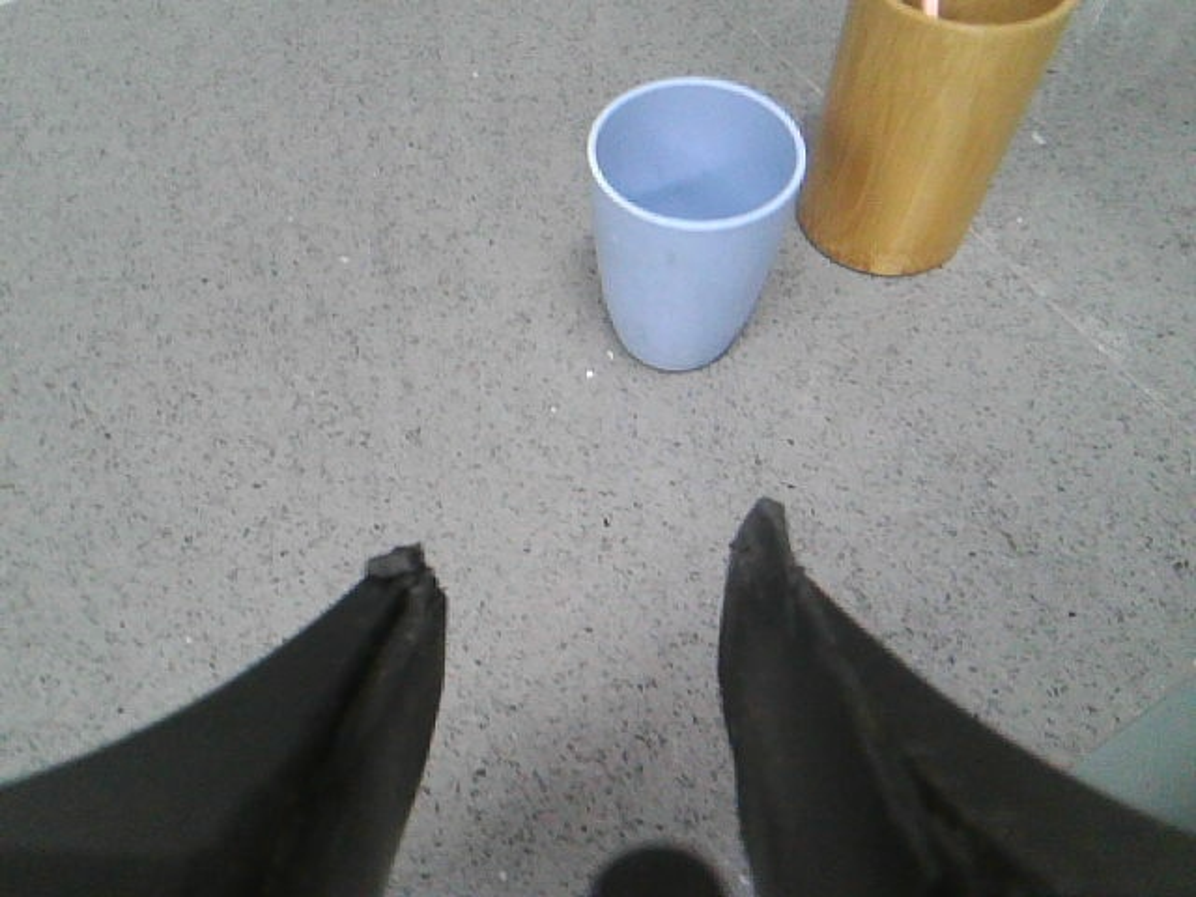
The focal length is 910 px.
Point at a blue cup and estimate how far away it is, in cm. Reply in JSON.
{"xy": [696, 157], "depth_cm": 36.8}
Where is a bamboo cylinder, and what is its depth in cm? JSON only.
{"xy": [927, 94], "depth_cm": 34.9}
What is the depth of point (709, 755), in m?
0.315
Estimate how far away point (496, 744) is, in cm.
31.8
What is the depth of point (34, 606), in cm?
34.6
